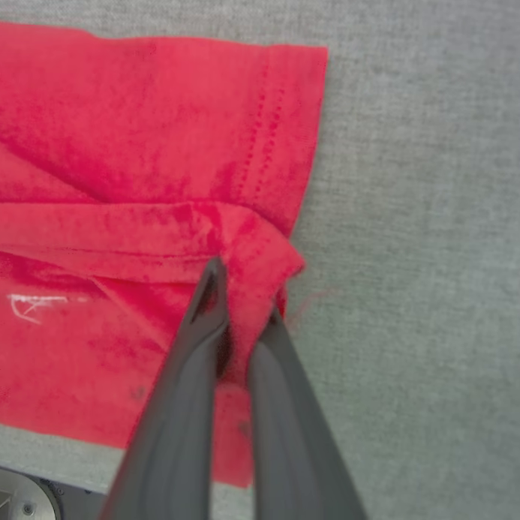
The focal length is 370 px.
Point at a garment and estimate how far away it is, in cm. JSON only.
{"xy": [12, 166], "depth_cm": 11.5}
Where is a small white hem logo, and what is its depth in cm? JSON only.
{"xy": [28, 305], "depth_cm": 12.3}
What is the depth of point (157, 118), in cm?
10.9
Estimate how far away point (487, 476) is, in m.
0.116
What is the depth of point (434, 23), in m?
0.106
